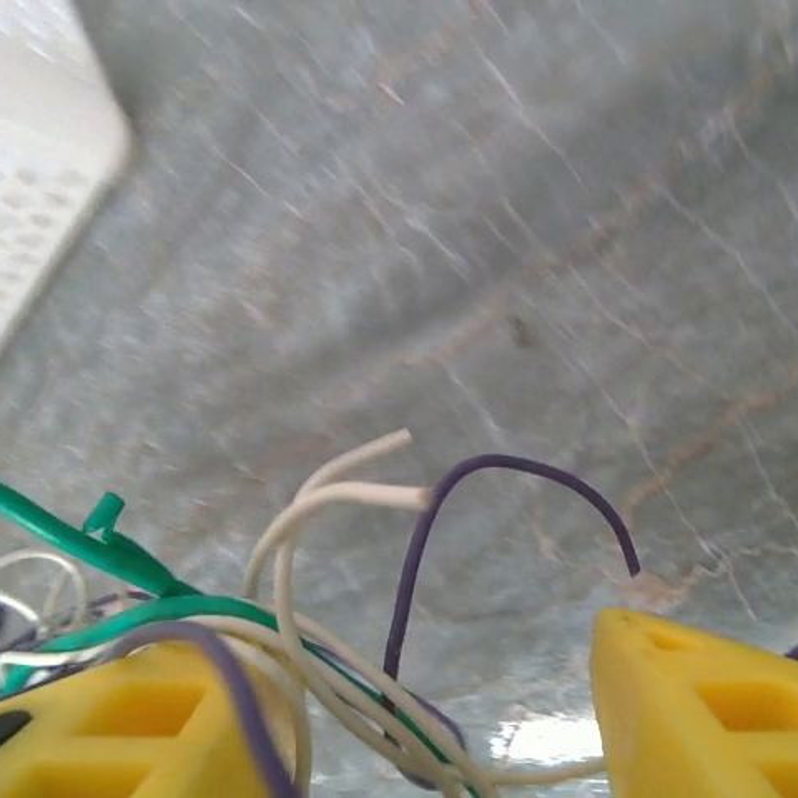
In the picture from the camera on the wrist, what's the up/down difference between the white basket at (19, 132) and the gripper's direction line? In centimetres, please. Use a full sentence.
On the wrist cam picture, the white basket at (19, 132) is away from where the fingers aim, vertically, by 5.9cm up.
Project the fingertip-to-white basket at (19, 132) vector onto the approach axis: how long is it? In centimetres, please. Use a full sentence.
For the fingertips to be even with the white basket at (19, 132), the arm must advance 12.9cm.
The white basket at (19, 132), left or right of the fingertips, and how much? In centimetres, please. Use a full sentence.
The horizontal offset in the image from the tool tip to the white basket at (19, 132) is 12.3cm to the left.
